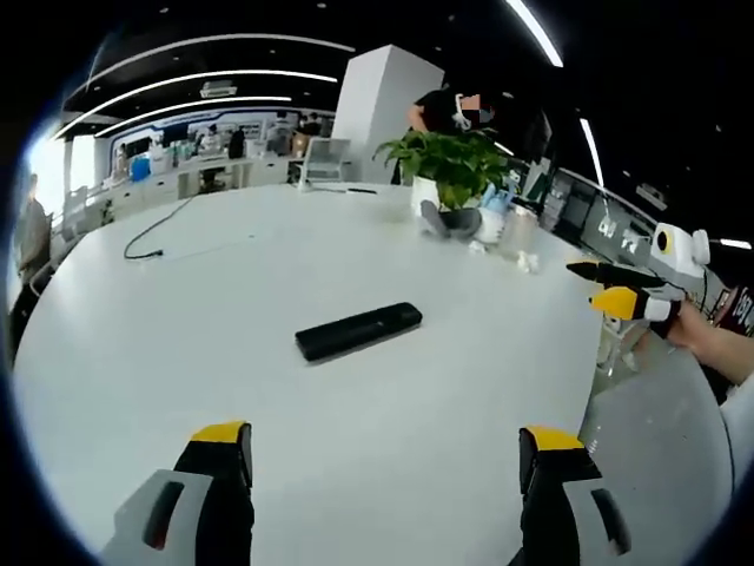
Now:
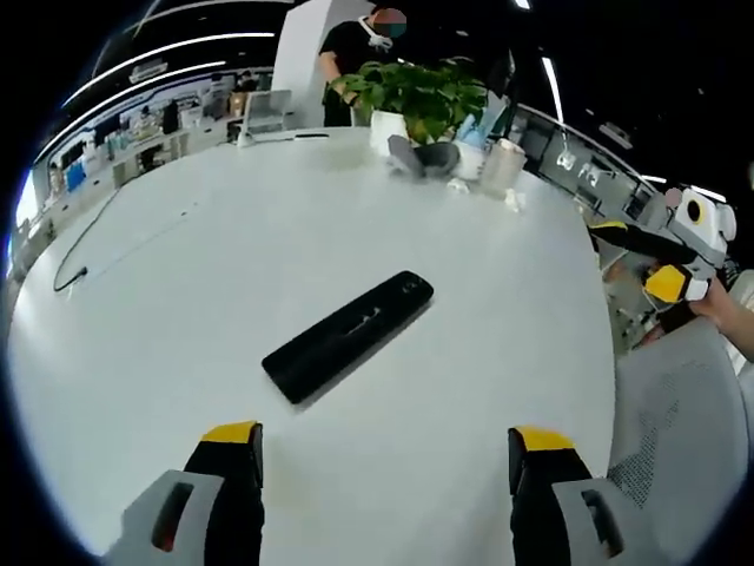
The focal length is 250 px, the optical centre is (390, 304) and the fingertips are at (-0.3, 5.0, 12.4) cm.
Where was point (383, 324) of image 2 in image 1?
[382, 330]
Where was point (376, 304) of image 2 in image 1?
[380, 320]
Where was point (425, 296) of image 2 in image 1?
[416, 320]
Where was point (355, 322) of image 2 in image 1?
[362, 325]
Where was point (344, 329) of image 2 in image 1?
[353, 327]
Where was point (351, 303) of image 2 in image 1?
[363, 314]
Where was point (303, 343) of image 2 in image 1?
[324, 328]
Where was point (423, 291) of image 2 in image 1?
[415, 317]
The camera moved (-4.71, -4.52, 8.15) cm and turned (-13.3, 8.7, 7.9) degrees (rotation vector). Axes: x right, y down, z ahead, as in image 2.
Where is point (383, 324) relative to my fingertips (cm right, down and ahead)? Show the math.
Match in image 1: (382, 330)
Lens distortion: small
Corrected for the turn = (382, 330) rotated by (13.3, -8.7, -7.9) degrees = (343, 275)
Disparity in y = 275 - 324 = -49 px
Pixels from centre = 275 - 304 = -29 px
Depth = (focal length * move down - pixels from centre * move ahead) / disparity = (250 * (-4.52) - (-29) * 8.15) / (-49) = (-1130 - (-236.35)) / (-49) = -893.65 / (-49) = 18.2 cm
Right of the camera = (x - centre x) * depth / focal length = (383 - 390) * 18.2 / 250 = -0.5 cm
Down from the camera = (y - centre y) * depth / focal length = (324 - 304) * 18.2 / 250 = 1.5 cm
Offset = (right, down, depth) - fingertips = (-0.5, 1.5, 18.2) - (-0.3, 5.0, 12.4) = (-0.2, -3.5, 5.8) cm
Is that point where the fingertips would close? no
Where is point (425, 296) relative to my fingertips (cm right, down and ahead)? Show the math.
Match in image 1: (416, 320)
Lens distortion: small
Corrected for the turn = (416, 320) rotated by (13.3, -8.7, -7.9) degrees = (376, 261)
Disparity in x = 376 - 425 = -49 px
Pixels from centre = 376 - 390 = -14 px
Depth = (focal length * move right - pixels from centre * move ahead) / disparity = (250 * (-4.71) - (-14) * 8.15) / (-49) = (-1177.5 - (-114.1)) / (-49) = -1063.4 / (-49) = 21.7 cm
Right of the camera = (x - centre x) * depth / focal length = (425 - 390) * 21.7 / 250 = 3.0 cm
Down from the camera = (y - centre y) * depth / focal length = (296 - 304) * 21.7 / 250 = -0.7 cm
Offset = (right, down, depth) - fingertips = (3.0, -0.7, 21.7) - (-0.3, 5.0, 12.4) = (3.3, -5.7, 9.3) cm
Is that point where the fingertips would close? no
